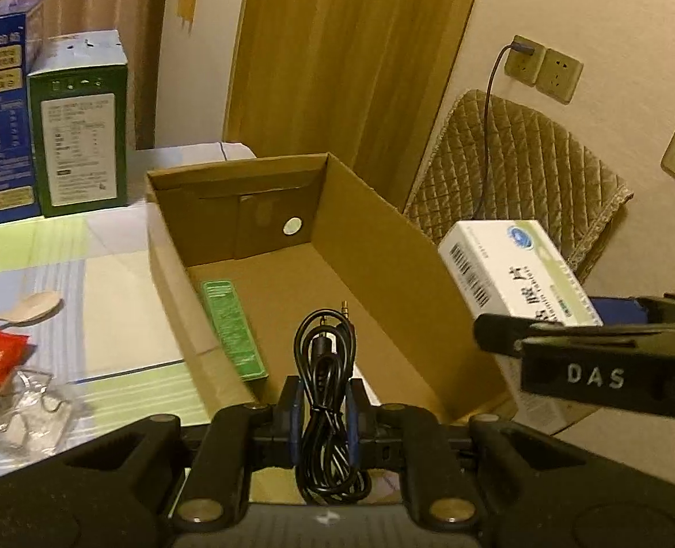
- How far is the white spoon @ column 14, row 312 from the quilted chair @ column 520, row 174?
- 81.1 centimetres
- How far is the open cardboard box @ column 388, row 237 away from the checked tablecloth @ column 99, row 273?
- 32.2 centimetres
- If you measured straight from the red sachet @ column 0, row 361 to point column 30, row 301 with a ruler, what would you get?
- 9.6 centimetres
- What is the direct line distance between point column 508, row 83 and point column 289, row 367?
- 73.1 centimetres
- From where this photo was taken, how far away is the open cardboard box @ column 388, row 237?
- 42.8 centimetres
